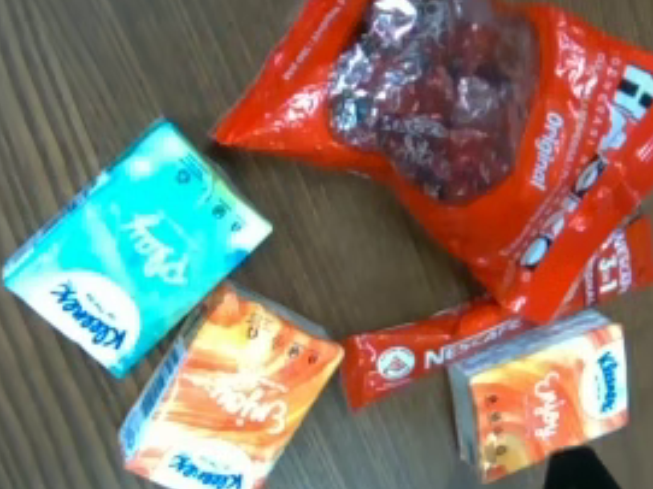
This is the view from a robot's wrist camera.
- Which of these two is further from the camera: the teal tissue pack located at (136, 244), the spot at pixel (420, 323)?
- The spot at pixel (420, 323)
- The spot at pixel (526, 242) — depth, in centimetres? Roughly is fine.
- 30 centimetres
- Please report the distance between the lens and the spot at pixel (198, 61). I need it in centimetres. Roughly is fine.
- 27 centimetres
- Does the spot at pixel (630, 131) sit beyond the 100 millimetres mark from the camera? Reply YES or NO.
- YES
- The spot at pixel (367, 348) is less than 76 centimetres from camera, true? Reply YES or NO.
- YES
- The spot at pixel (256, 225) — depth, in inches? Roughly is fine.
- 10 inches
